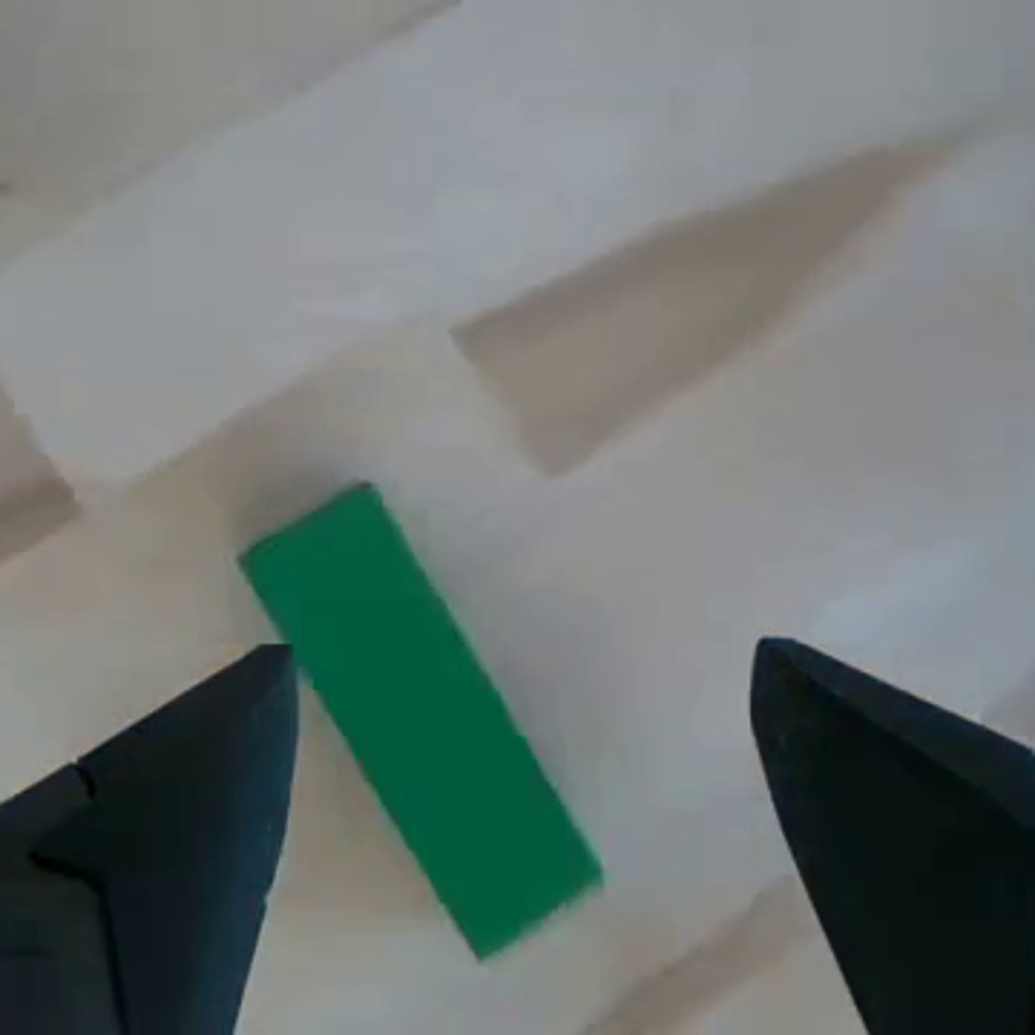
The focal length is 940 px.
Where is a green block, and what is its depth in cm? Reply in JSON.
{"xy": [415, 717], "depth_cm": 14.9}
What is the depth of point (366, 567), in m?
0.149
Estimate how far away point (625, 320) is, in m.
0.171
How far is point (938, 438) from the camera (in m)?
0.177
